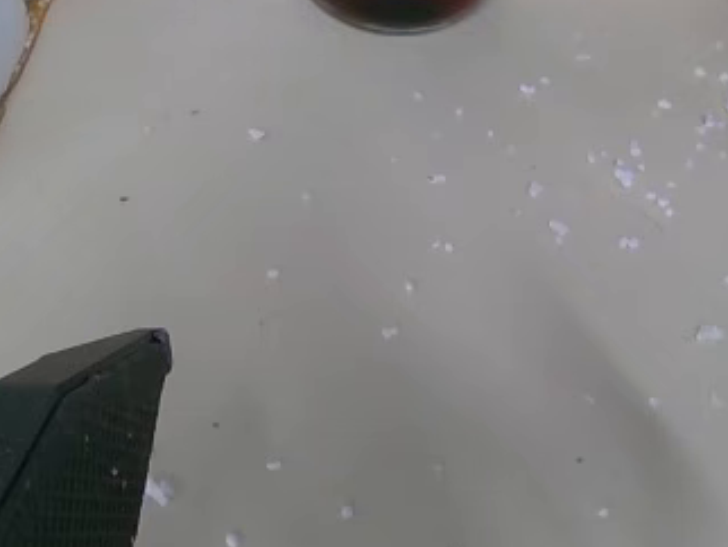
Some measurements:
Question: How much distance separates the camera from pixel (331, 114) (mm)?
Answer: 216 millimeters.

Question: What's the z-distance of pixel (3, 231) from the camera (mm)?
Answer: 199 millimeters.

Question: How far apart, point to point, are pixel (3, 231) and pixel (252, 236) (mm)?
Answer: 55 millimeters.

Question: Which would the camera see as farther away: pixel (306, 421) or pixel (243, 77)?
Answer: Pixel (243, 77).

